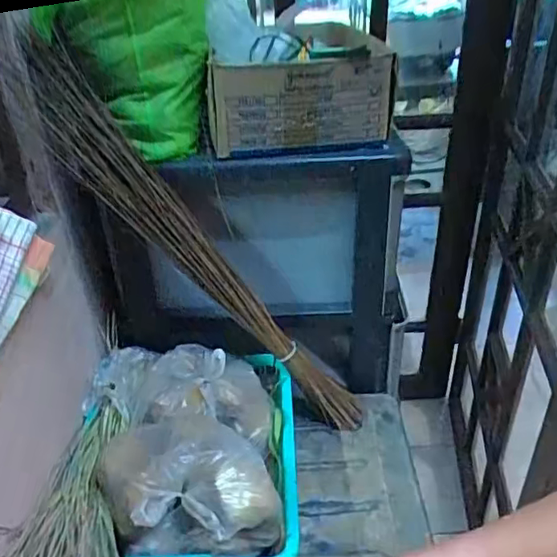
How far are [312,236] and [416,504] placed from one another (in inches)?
16.94

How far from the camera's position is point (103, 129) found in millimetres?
763

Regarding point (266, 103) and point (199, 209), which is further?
point (199, 209)

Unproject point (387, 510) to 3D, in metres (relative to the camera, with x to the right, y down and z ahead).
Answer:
(0.157, 0.335, 0.840)

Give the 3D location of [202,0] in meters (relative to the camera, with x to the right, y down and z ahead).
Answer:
(-0.100, -0.366, 0.764)

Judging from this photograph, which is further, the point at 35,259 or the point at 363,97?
the point at 363,97

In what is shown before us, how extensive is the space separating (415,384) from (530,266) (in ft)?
2.78

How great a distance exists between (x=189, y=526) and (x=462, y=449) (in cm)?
128.7

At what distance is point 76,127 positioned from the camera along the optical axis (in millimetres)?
747

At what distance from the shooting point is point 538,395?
4.179ft

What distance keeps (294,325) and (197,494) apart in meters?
0.38

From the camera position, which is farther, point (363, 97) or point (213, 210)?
point (213, 210)

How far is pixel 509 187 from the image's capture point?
118.8 cm

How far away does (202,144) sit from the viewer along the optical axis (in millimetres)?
849

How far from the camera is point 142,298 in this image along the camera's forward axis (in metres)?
0.95

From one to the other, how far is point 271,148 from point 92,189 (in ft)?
0.85

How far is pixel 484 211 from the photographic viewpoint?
1611 mm

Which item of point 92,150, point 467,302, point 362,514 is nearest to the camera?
point 92,150

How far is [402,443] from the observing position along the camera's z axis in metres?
0.94

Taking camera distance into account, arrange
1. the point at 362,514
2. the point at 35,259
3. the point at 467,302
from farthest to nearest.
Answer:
the point at 467,302, the point at 362,514, the point at 35,259

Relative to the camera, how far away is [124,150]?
30.78 inches

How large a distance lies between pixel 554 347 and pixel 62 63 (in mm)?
1066

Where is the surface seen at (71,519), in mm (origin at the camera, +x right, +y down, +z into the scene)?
(-245, 286, 688)
